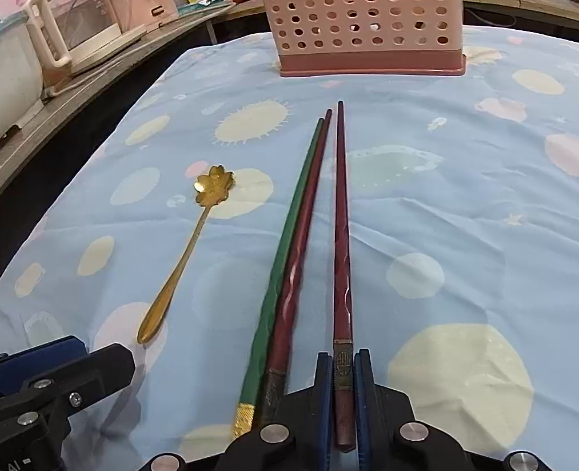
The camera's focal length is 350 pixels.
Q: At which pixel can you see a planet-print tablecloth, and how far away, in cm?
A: x=542, y=248, 13.0 cm
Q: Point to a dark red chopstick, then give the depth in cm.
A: x=340, y=258, 15.5 cm
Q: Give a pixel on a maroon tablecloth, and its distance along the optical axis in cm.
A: No maroon tablecloth in view, so I can't say.
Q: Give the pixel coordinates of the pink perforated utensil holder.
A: x=359, y=15
